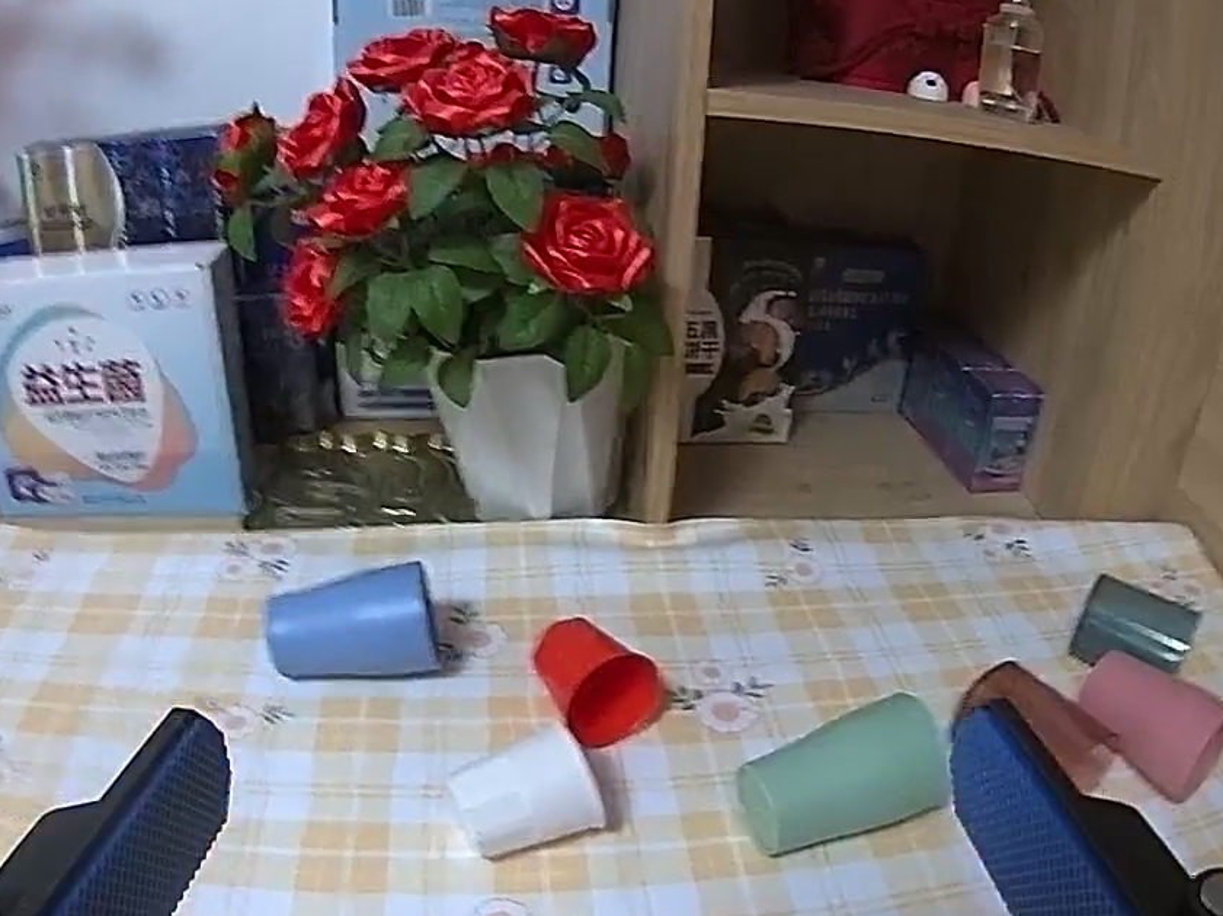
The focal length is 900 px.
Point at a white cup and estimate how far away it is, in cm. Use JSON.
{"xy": [521, 796], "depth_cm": 42.8}
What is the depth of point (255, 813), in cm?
45.5
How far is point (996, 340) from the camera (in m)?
0.91
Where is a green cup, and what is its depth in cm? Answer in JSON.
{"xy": [868, 769], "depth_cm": 43.7}
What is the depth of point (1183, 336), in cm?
68.6
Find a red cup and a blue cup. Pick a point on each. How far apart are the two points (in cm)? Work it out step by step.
Red cup: at (610, 691), depth ~ 54.3 cm
Blue cup: at (368, 625), depth ~ 53.2 cm
Offset in the image plane ~ 15.4 cm
Depth offset = 54.3 - 53.2 = 1.1 cm
Straight-line distance = sqrt(offset in the image plane**2 + depth offset**2) = sqrt(15.4**2 + 1.1**2) = 15.4 cm
